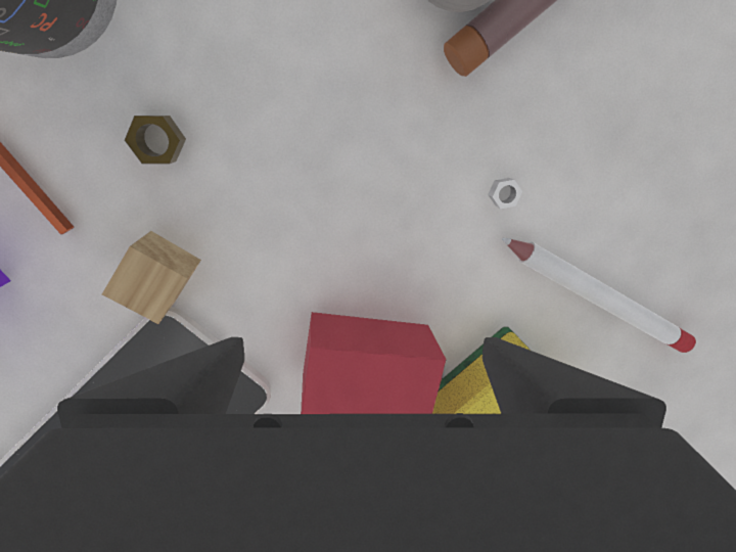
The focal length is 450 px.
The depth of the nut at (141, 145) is 0.190 meters.
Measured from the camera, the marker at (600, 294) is 0.233 meters away.
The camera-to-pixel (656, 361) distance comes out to 0.266 meters.
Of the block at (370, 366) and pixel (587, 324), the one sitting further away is pixel (587, 324).
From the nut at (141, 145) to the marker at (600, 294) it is 0.230 meters.
